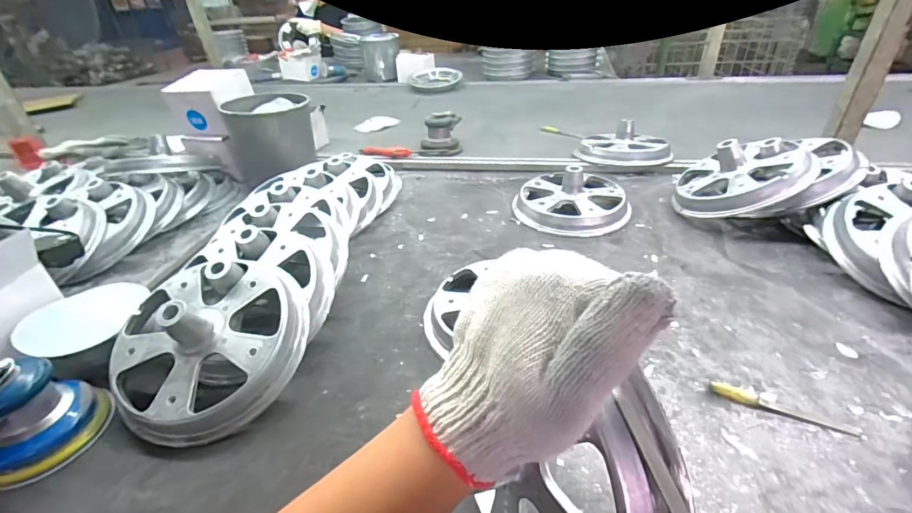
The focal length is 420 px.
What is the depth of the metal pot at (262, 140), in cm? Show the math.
Edges: (231, 100), (255, 187)
Actual span: about 19.9 cm
Apparent span = sqrt((255 - 231)^2 + (187 - 100)^2) = 90 px
Depth = focal length * actual span / apparent span = 420 * 19.9 / 90 = 92.9 cm
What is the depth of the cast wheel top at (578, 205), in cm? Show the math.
Edges: (512, 201), (631, 208)
Actual span: about 21.9 cm
Apparent span = sqrt((631 - 512)^2 + (208 - 201)^2) = 119 px
Depth = focal length * actual span / apparent span = 420 * 21.9 / 119 = 77.3 cm
